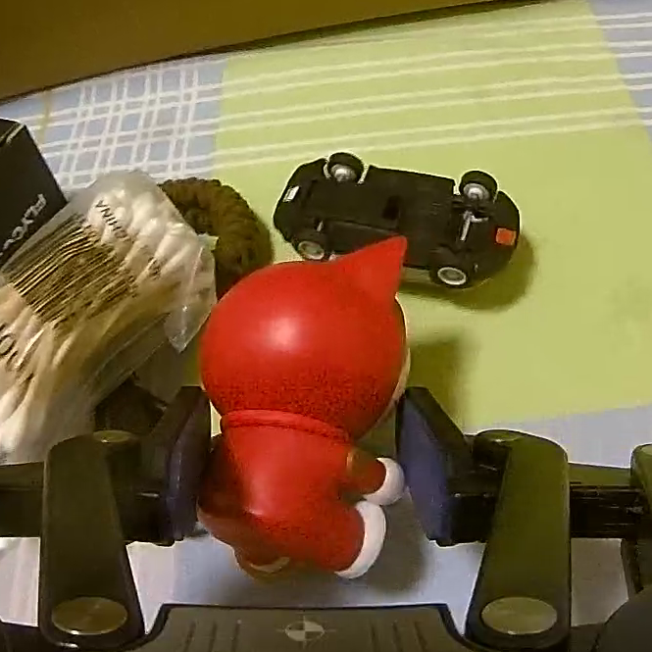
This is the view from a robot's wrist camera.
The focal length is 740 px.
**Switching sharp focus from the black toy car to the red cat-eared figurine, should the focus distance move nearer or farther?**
nearer

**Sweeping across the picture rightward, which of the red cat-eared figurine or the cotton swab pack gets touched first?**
the cotton swab pack

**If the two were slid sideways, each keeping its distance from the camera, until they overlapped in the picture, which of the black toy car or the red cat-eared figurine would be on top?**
the red cat-eared figurine

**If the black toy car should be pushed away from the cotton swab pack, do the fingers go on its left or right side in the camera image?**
left

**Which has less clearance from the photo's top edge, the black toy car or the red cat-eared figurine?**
the black toy car

